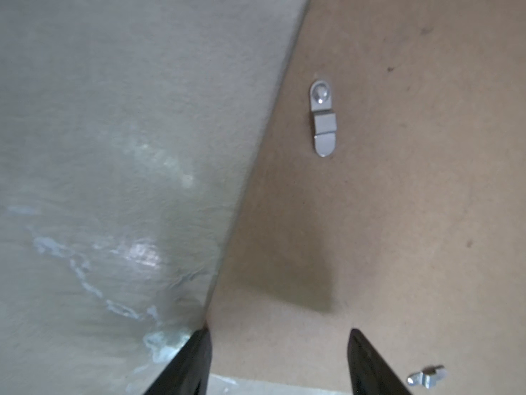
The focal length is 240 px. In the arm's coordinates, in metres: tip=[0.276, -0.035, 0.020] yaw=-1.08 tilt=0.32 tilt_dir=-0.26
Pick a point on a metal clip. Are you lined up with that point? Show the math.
Metal clip: at (320, 89)
Spot straight below the gripper: (270, 325)
Gap right in the image ~ 0.018 m
Gap up in the image ~ 0.089 m
Image right, in the arm's axes = (cos(yaw), sin(yaw)) = (cos(-1.08), sin(-1.08)) = (0.471, -0.882)
Image up, in the arm's axes = (-sin(yaw), cos(yaw)) = (0.882, 0.471)
Move = gap right * image right + gap up * image up = 0.018 * (0.471, -0.882) + 0.089 * (0.882, 0.471) = (0.087, 0.026) m
Target = tip + move = (0.276, -0.035) + (0.087, 0.026) = (0.363, -0.009) m
Length of the move = sqrt(0.087**2 + 0.026**2) = 0.091 m
Lined up (within 0.02 m)? 0.091 >= 0.02, so no
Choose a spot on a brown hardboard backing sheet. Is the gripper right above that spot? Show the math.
Brown hardboard backing sheet: at (451, 237)
Spot straight below the gripper: (270, 325)
Gap right in the image ~ 0.082 m
Gap up in the image ~ 0.033 m
Image right, in the arm's axes = (cos(yaw), sin(yaw)) = (cos(-1.08), sin(-1.08)) = (0.471, -0.882)
Image up, in the arm's axes = (-sin(yaw), cos(yaw)) = (0.882, 0.471)
Move = gap right * image right + gap up * image up = 0.082 * (0.471, -0.882) + 0.033 * (0.882, 0.471) = (0.068, -0.057) m
Target = tip + move = (0.276, -0.035) + (0.068, -0.057) = (0.344, -0.092) m
Length of the move = sqrt(0.068**2 + (-0.057)**2) = 0.089 m
Lined up (within 0.02 m)? 0.089 >= 0.02, so no
